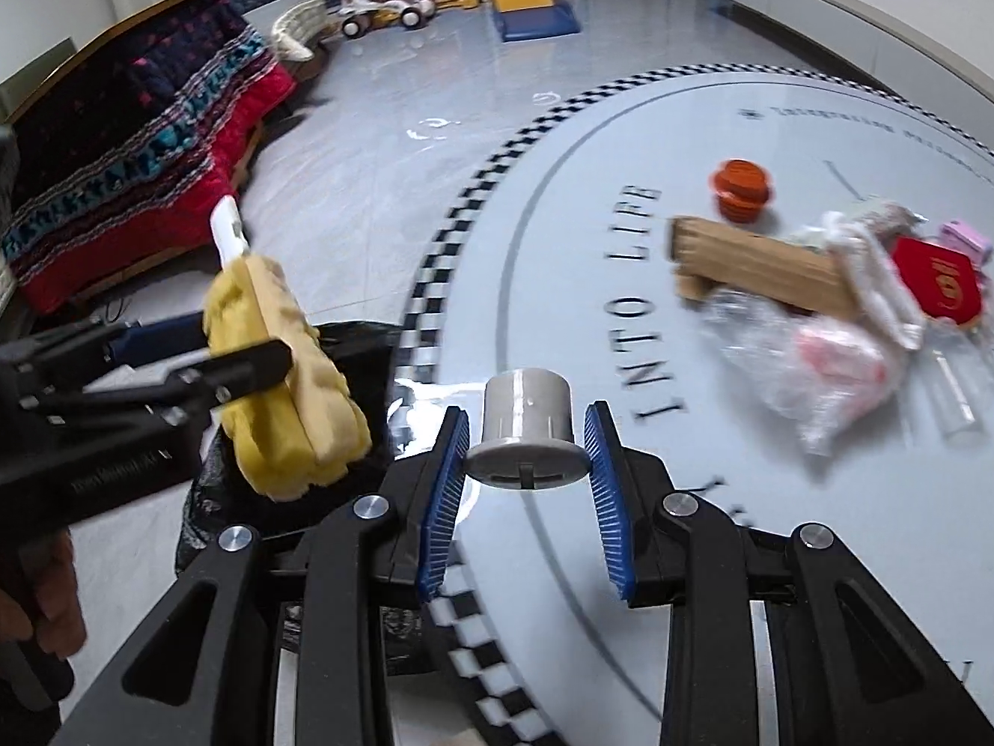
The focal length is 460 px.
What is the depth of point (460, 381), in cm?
23.0
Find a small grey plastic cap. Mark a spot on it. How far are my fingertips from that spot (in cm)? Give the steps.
Where the fingertips would meet: pixel (532, 431), depth ≈ 12.9 cm
Small grey plastic cap: pixel (526, 429), depth ≈ 10.5 cm
Ahead = object depth − fingertip depth = 10.5 − 12.9 = -2.4 cm
Right of the fingertips ≈ -0.2 cm
Down from the fingertips ≈ -0.7 cm
Distance = √(ahead² + right² + down²) = √((-2.4)² + (-0.2)² + (-0.7)²) = 2.5 cm
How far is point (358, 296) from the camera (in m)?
0.86
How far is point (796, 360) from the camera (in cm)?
17.8
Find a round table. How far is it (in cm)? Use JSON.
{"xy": [807, 562], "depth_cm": 5.7}
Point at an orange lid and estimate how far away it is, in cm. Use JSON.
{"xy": [739, 189], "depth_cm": 26.7}
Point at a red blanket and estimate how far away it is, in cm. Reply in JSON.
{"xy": [152, 174], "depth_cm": 73.9}
